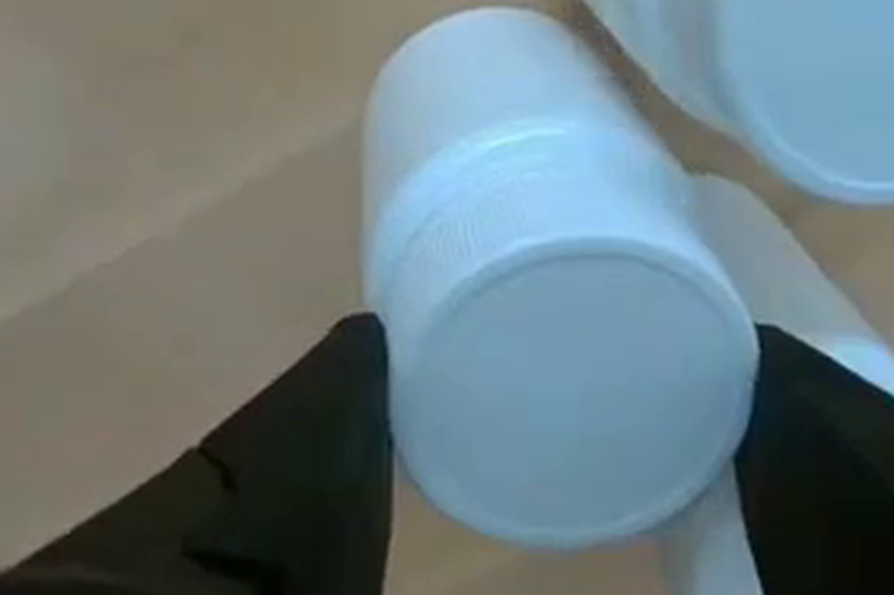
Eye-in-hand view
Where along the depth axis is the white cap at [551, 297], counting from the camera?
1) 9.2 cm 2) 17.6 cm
1
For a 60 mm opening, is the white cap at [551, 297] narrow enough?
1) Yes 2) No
1
